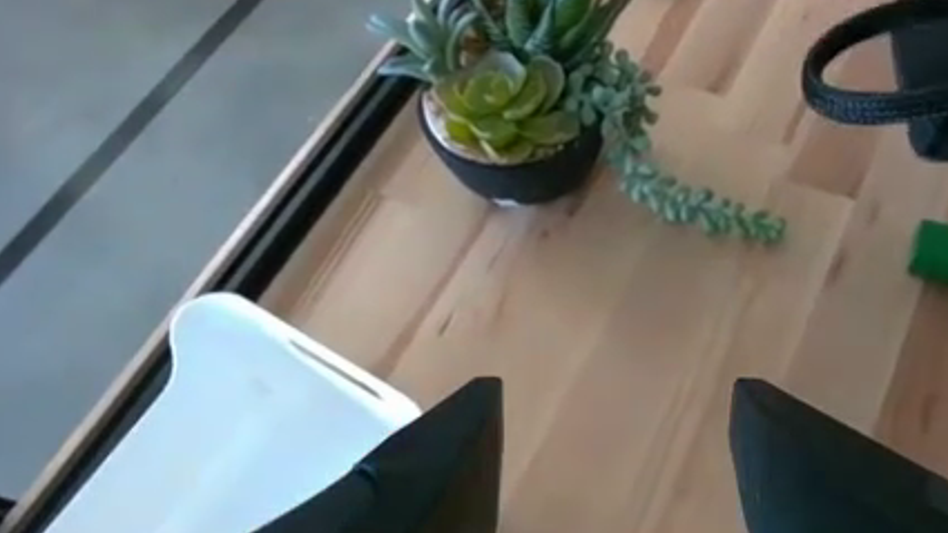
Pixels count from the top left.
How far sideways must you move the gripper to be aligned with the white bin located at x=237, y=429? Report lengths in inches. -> Left: 6.8 inches
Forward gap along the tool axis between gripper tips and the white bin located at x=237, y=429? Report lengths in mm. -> Approx. 214 millimeters
